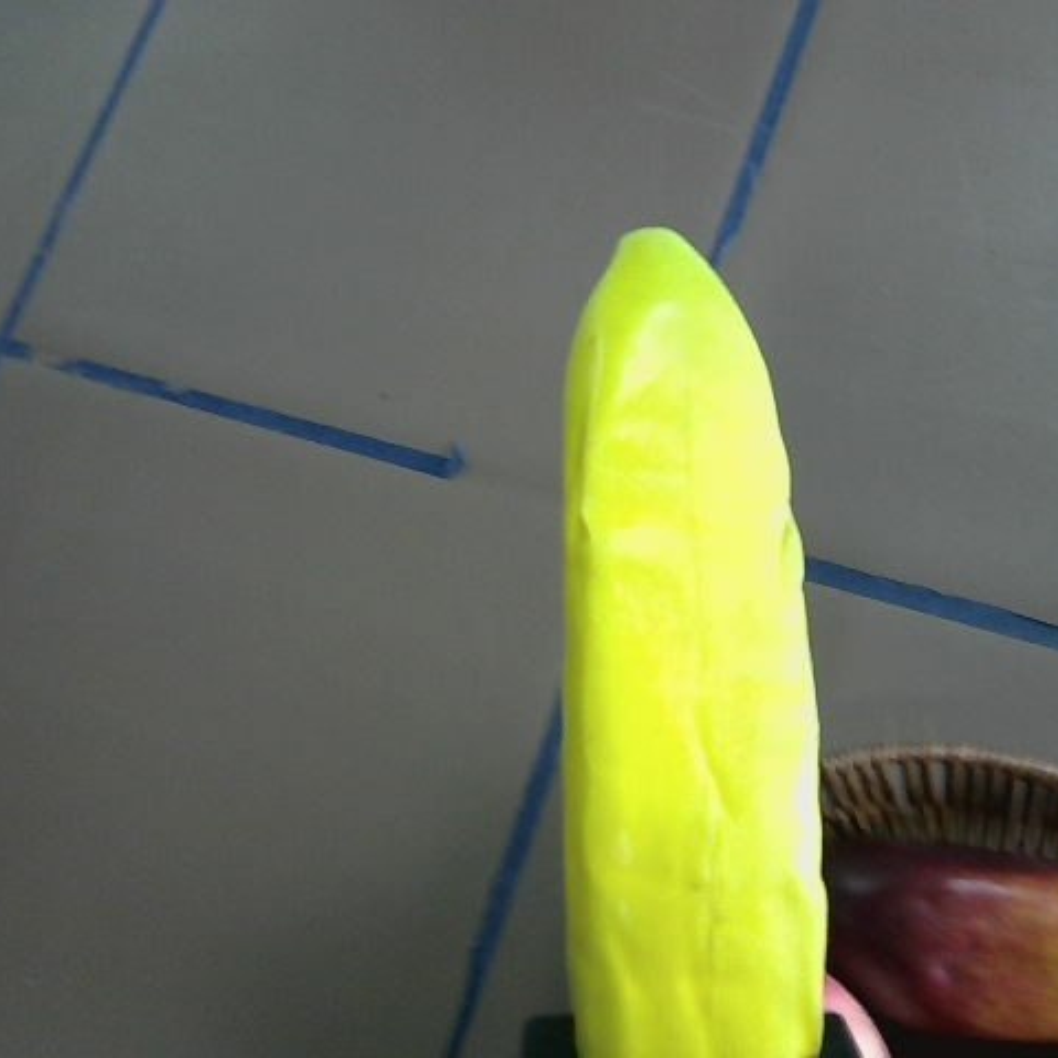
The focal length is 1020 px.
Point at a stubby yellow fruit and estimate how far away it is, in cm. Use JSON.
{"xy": [693, 882], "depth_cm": 12.4}
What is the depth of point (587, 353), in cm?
14.4
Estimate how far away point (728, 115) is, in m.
0.50
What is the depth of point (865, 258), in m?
0.46
